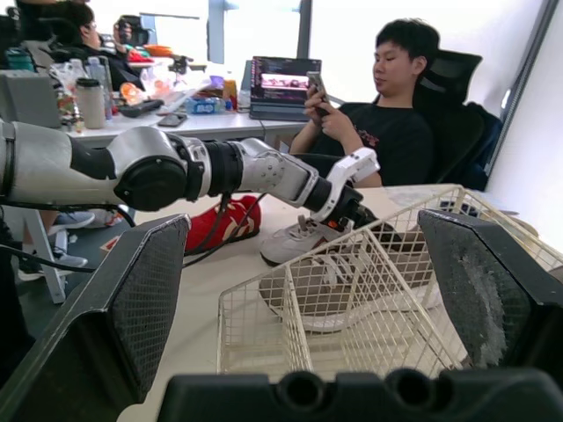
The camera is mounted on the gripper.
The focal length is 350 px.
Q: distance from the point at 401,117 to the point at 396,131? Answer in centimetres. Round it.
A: About 6 cm
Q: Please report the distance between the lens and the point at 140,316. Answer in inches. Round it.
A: About 3 in
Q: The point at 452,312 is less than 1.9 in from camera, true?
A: No
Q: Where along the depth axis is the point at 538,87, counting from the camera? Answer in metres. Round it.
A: About 0.88 m
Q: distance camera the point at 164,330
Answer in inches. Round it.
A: About 3 in
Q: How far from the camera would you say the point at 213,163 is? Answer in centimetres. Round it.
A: About 37 cm
